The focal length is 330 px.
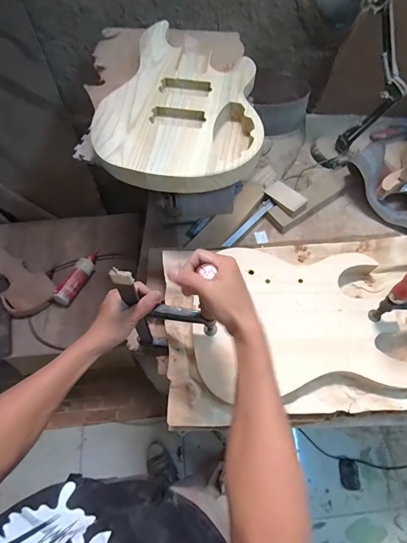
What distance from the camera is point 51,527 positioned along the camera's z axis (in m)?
0.328

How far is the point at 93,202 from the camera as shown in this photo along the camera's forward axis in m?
1.433

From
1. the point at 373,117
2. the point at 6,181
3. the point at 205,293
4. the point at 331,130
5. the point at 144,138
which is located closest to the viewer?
the point at 205,293

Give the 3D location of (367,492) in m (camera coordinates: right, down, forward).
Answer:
(0.601, 0.808, 1.191)

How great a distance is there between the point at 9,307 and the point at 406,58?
59.37 inches

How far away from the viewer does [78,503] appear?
377 mm

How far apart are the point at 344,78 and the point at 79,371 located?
1104 mm

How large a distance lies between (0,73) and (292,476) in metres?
1.298

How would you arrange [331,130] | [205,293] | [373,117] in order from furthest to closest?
[331,130]
[373,117]
[205,293]

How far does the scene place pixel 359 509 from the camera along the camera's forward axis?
1177mm

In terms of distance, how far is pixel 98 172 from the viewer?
1382mm

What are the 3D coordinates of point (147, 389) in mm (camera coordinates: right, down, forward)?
(-232, 486, 1335)

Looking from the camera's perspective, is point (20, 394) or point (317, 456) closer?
point (20, 394)

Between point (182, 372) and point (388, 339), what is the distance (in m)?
0.398

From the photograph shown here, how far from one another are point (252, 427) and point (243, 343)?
9.3 centimetres

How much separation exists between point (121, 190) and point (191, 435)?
3.464 ft

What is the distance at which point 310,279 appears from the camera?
2.092 feet

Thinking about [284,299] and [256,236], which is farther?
[256,236]

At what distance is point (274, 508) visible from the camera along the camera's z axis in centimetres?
31.4

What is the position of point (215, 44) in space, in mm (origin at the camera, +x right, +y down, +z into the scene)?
(31, -569, 815)

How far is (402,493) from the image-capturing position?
1.190 meters

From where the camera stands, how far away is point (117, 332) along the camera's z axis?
0.511 meters

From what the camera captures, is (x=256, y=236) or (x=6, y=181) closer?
(x=256, y=236)
